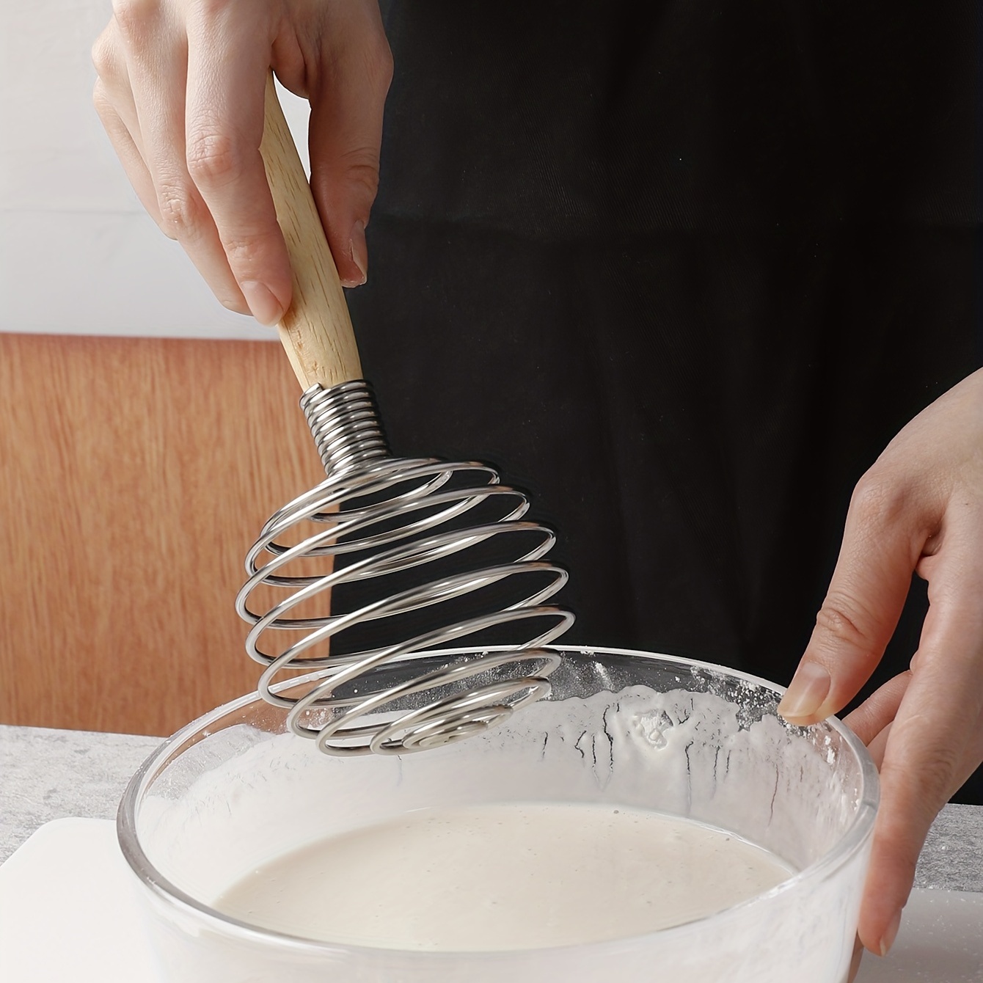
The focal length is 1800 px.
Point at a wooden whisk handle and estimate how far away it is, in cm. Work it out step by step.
Position in the image: (309, 265)
Opposite edges: (271, 72), (330, 385)
Size in pixels = √((330 − 271)² + (385 − 72)²) = 319 px
True size ≈ 8.6 cm
Distance from the camera = focal length × true size / size in pixels = 1800 × 8.6 / 319 = 48.5 cm
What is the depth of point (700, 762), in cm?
54.5
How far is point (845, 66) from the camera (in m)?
0.709
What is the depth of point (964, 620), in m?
0.495
